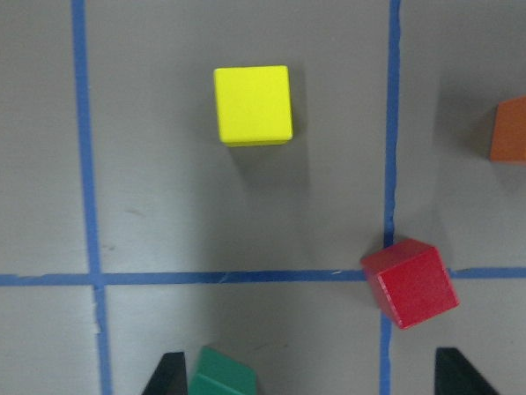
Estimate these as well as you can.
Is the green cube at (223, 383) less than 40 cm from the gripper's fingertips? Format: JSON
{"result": true}
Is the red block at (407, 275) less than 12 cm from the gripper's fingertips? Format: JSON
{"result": false}
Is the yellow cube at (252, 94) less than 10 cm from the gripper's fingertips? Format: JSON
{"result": false}
